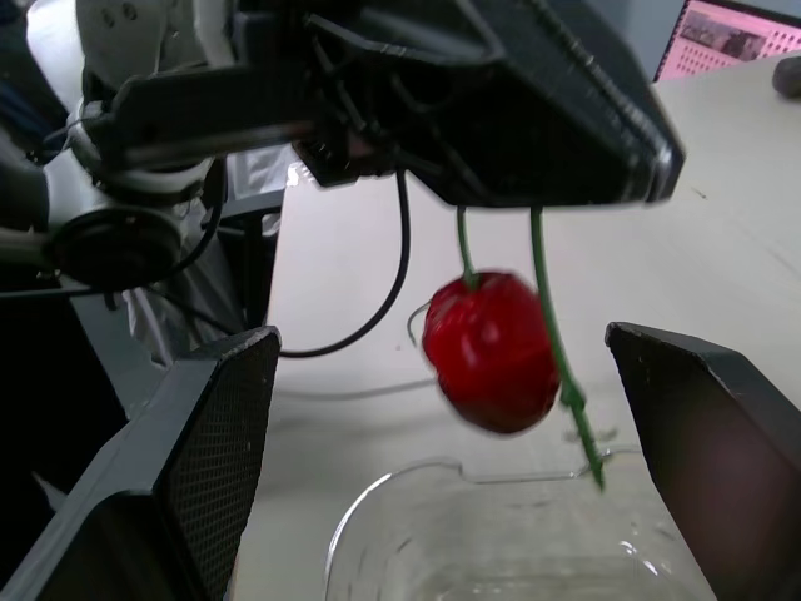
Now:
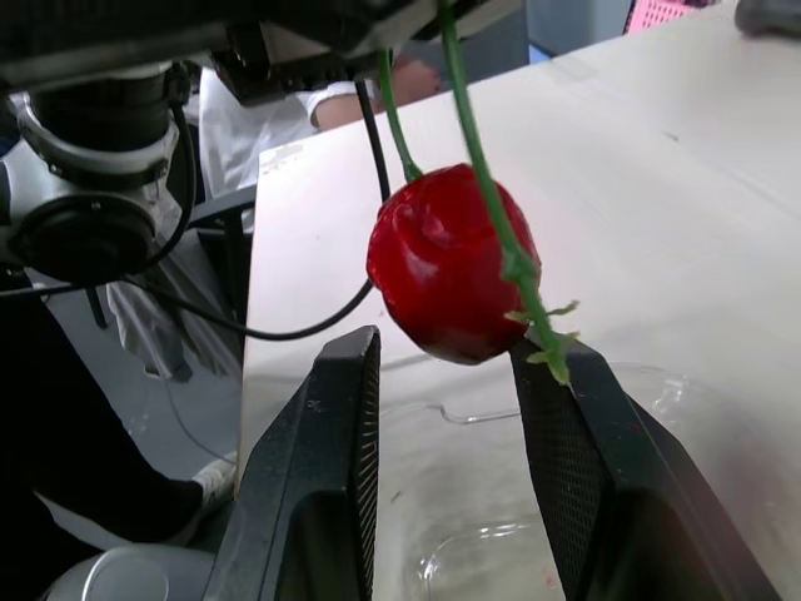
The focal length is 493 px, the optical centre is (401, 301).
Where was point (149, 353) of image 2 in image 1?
[156, 342]
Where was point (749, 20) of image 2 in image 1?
[785, 82]
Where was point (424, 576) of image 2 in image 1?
out of view
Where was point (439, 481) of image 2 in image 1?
[446, 529]
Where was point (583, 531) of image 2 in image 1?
on the gripper
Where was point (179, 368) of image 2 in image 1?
hidden
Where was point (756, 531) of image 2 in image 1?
out of view
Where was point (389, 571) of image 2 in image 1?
out of view
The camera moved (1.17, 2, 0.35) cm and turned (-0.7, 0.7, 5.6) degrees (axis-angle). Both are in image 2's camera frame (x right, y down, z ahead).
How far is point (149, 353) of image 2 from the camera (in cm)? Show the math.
In image 1: (156, 342)
Lens distortion: small
Without the rotation = (156, 342) rotated by (0.7, -0.7, -5.6) degrees = (154, 360)
Shift in y = 360 − 353 = 7 px, too small to triangulate
Depth ≈ 115.0 cm
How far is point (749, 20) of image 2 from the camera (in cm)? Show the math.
In image 1: (785, 82)
Lens distortion: small
Without the rotation = (785, 82) rotated by (0.7, -0.7, -5.6) degrees = (754, 41)
Shift in y = 41 − 20 = 21 px
Pixels from centre = 41 − 301 = -260 px
Depth = (focal length × move down − pixels from centre × move ahead) ÷ shift = (493 × 2 − (-260) × 0.35) ÷ 21 = (986 − (-91)) ÷ 21 = 1077 ÷ 21 = 51.3 cm
